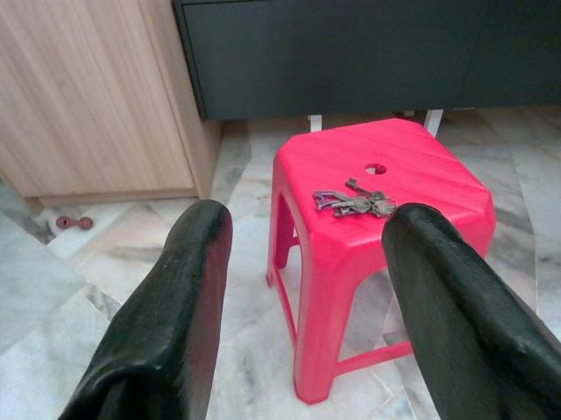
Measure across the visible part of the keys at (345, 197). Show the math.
True size ≈ 10.0 cm
Edge pixels: (314, 197), (389, 198)
Apparent size = √((389 - 314)² + (198 - 197)²) = 75 px
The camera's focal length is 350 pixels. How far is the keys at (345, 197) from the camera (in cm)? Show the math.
Distance = focal length × true size / apparent size = 350 × 10.0 / 75 = 46.7 cm
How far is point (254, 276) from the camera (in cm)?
93.5
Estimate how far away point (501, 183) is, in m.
1.151
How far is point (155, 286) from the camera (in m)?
0.064
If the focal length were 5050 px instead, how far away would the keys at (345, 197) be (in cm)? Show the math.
Distance = focal length × true size / apparent size = 5050 × 10.0 / 75 = 673.3 cm
